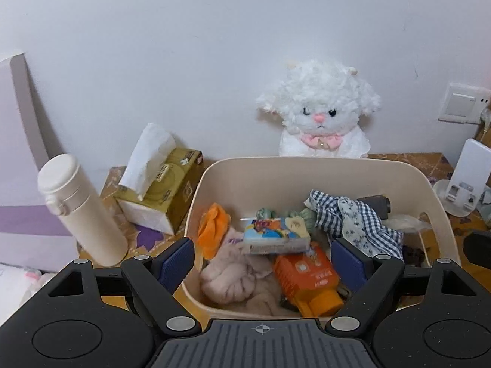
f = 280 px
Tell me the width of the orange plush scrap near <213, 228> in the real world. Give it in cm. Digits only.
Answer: 3.0
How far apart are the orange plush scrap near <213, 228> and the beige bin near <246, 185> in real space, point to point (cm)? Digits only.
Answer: 9.6
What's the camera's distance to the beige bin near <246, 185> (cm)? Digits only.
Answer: 38.8
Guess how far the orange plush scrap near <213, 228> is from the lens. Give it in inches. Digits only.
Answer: 12.3
